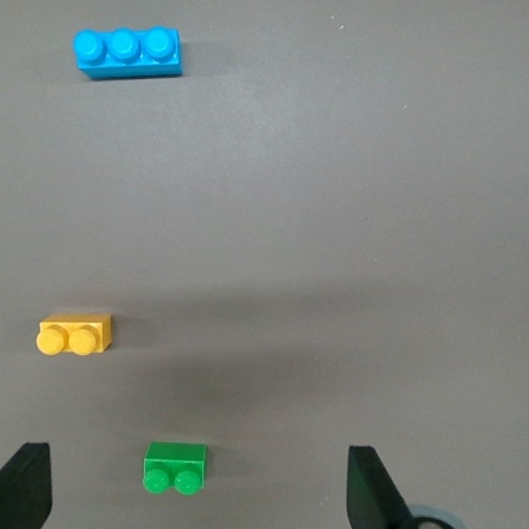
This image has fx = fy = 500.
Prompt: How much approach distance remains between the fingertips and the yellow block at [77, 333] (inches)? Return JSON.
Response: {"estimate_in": 12.3}

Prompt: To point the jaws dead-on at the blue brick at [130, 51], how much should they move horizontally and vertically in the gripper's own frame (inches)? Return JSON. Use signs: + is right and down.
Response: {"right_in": -3.2, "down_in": -9.0}

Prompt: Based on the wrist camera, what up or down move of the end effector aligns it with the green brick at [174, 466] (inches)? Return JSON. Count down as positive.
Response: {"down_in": 6.9}

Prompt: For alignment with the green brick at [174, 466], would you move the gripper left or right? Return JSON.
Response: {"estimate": "left"}

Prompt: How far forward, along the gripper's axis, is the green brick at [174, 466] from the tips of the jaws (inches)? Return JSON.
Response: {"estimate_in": 13.4}

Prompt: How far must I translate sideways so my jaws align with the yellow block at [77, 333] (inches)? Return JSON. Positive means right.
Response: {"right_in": -5.5}

